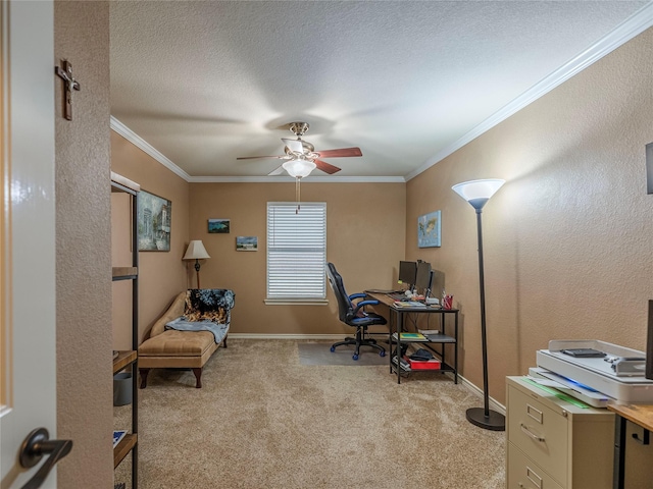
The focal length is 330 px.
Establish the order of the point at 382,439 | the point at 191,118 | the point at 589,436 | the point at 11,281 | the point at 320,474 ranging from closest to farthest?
1. the point at 11,281
2. the point at 589,436
3. the point at 320,474
4. the point at 382,439
5. the point at 191,118

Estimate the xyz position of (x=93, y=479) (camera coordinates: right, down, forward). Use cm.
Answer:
(-71, 71, 100)

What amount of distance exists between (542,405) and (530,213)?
138 cm

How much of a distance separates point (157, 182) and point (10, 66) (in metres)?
3.65

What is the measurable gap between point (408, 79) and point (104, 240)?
2.01 m

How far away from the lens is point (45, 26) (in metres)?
0.65

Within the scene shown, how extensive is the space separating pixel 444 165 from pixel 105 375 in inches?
143

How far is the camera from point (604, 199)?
1.80 meters

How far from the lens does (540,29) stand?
67.4 inches

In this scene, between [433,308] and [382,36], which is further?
[433,308]

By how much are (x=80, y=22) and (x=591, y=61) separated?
2.44 meters

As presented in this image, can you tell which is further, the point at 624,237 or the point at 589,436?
the point at 624,237

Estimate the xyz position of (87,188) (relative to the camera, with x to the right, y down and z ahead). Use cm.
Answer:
(-72, -17, 100)

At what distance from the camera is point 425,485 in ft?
6.09

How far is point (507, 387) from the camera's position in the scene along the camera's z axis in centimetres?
175

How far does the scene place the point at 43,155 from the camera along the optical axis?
63 cm

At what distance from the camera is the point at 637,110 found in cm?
164

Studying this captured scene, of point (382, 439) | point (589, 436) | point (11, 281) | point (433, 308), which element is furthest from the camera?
point (433, 308)

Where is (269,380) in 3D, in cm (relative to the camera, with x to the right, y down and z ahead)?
(-57, 137, 334)

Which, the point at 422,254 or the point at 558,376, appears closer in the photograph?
the point at 558,376

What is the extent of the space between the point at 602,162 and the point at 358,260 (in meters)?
3.48

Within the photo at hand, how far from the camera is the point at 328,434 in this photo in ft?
7.76

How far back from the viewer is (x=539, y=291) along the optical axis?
2.29 metres
